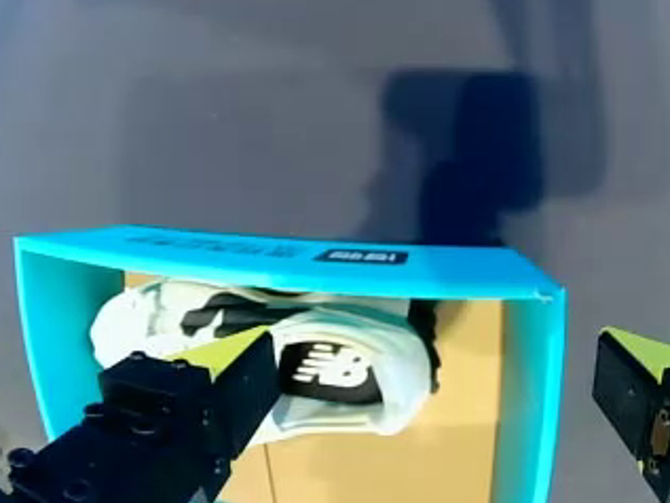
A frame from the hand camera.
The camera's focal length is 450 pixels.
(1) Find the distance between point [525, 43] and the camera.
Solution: 310 mm, roughly.
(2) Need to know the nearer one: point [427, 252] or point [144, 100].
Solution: Point [427, 252] is nearer the lens.
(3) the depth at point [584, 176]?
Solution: 314 mm or so.
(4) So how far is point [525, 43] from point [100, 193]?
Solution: Just about 430 mm.
